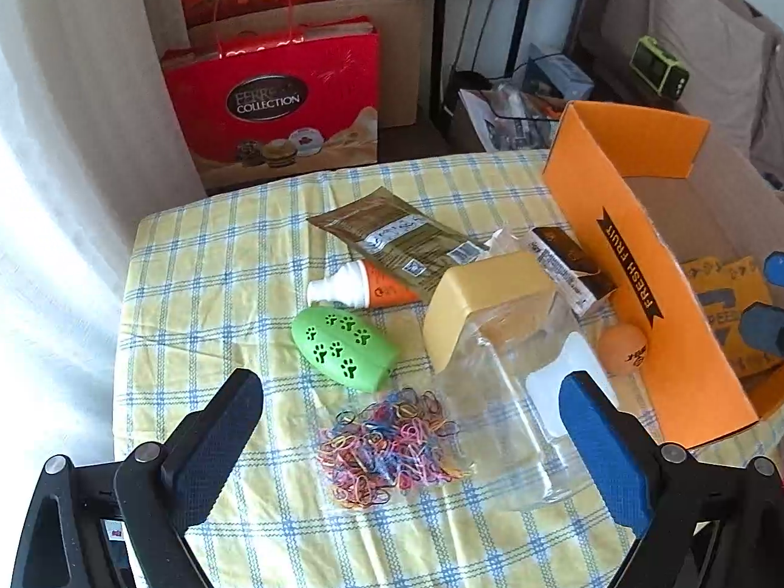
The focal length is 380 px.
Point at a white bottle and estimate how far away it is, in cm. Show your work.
Position in the image: (357, 283)
Endpoints: (308, 283), (401, 283)
Size in pixels = 401 - 308 = 93 px
True size ≈ 6.2 cm
Distance from the camera = focal length · true size / size in pixels = 380 · 6.2 / 93 = 25.3 cm
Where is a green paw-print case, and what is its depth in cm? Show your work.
Position in the image: (350, 352)
Endpoints: (325, 375), (357, 316)
Size in pixels = √((357 - 325)² + (375 - 316)²) = 67 px
True size ≈ 4.2 cm
Distance from the camera = focal length · true size / size in pixels = 380 · 4.2 / 67 = 23.8 cm
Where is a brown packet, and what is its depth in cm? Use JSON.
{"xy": [381, 226], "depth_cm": 28.2}
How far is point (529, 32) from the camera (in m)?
0.864
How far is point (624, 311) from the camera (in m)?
0.257
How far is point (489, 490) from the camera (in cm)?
19.7
